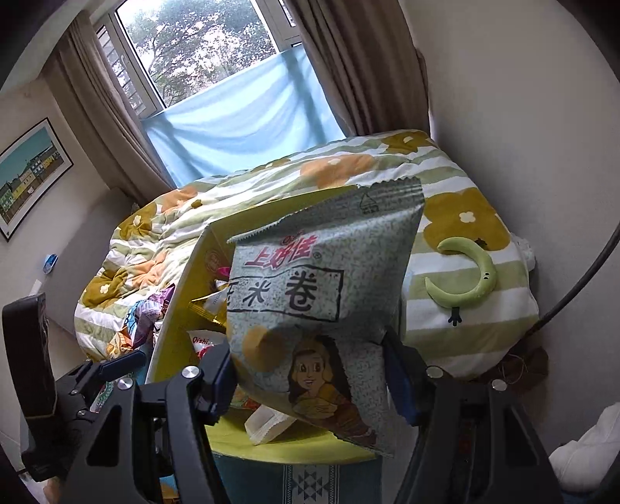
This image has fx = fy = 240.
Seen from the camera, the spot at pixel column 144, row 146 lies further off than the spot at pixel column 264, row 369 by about 1044 mm.
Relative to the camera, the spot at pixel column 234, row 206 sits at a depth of 966 mm.
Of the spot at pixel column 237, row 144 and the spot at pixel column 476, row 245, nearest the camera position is the spot at pixel column 476, row 245.
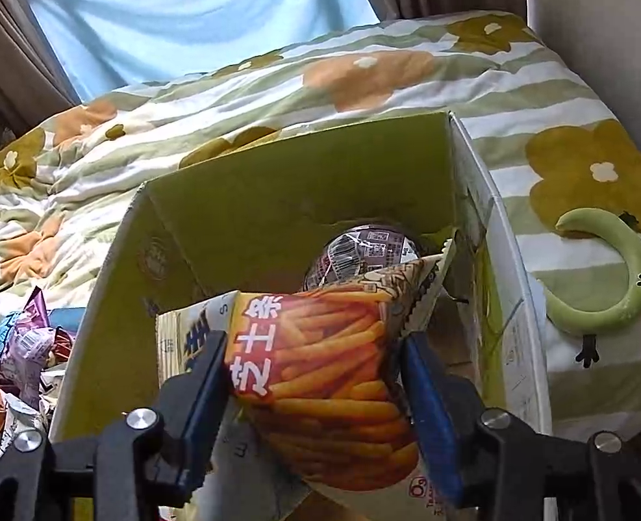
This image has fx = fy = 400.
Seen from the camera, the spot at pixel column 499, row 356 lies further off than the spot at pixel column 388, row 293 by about 64 mm.
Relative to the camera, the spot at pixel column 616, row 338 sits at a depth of 364 mm.
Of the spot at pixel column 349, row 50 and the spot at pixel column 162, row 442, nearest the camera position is the spot at pixel column 162, row 442.
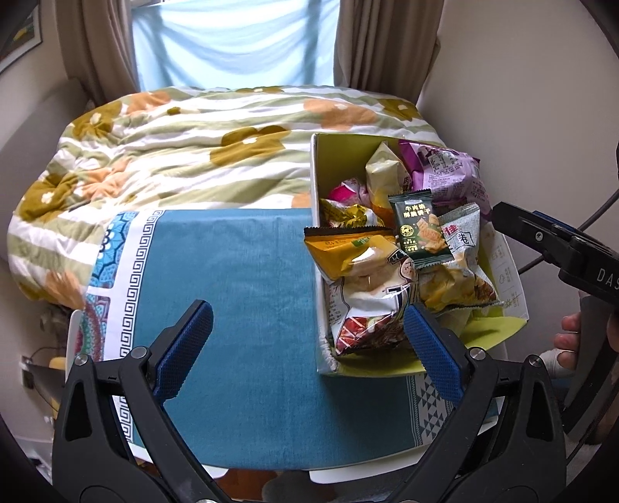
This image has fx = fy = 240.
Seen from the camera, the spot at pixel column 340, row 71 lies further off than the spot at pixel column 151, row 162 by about 300 mm.
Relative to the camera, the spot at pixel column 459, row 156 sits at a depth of 260 mm.
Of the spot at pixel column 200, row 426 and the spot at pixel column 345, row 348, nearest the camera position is the spot at pixel column 345, row 348.
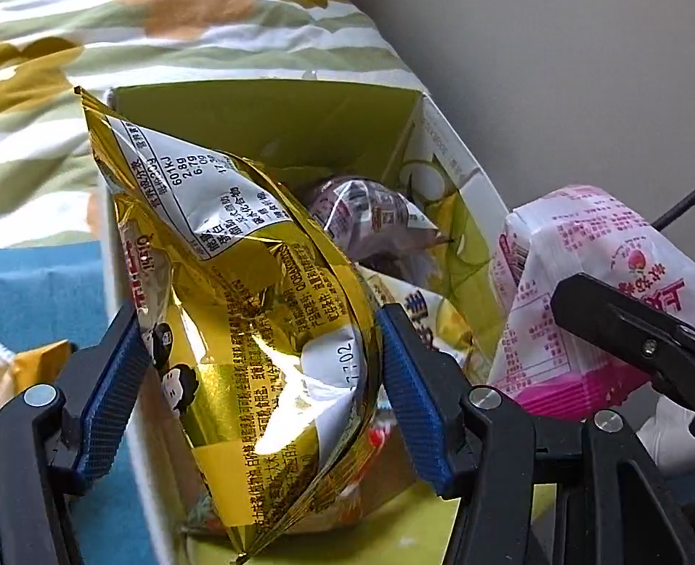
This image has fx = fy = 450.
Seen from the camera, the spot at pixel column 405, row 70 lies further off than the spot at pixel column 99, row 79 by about 314 mm.
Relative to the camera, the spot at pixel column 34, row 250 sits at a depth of 301 mm.
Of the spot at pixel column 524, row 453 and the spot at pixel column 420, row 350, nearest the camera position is the spot at pixel column 524, row 453.
